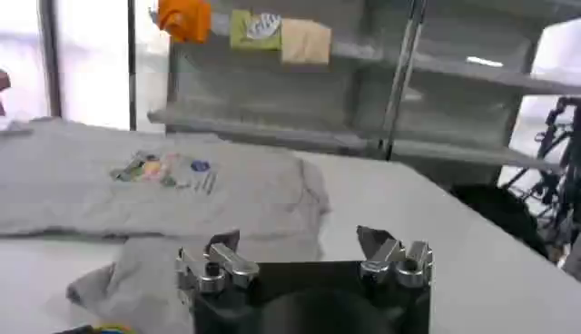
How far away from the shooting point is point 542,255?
48.75 inches

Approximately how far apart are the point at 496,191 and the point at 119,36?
2.121m

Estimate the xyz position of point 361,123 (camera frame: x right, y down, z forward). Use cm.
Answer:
(35.6, -25.7, 158.4)

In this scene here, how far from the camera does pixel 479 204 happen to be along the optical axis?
1.387 metres

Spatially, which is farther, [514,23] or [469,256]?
[514,23]

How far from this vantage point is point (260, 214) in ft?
1.300

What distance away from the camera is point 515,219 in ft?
4.107

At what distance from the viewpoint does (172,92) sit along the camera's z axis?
150.3 centimetres

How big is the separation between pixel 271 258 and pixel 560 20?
6.550 feet

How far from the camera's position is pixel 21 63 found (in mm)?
1653

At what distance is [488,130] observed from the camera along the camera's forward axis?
175.1cm

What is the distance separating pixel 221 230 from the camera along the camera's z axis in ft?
1.131

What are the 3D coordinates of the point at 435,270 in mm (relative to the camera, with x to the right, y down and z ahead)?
(157, 109, 333)

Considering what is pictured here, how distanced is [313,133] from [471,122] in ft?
3.461

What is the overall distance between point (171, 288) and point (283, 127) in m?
1.081

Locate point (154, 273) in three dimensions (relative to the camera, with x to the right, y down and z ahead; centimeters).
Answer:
(-12.1, 8.7, 25.9)

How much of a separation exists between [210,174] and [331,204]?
0.208m

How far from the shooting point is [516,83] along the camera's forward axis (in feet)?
4.358

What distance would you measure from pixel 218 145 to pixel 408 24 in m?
0.840

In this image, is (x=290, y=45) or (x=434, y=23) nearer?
(x=290, y=45)

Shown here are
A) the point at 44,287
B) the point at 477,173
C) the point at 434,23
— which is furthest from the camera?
the point at 477,173

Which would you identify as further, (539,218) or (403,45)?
(539,218)

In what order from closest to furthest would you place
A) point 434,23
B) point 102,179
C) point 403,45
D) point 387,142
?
point 102,179, point 403,45, point 387,142, point 434,23
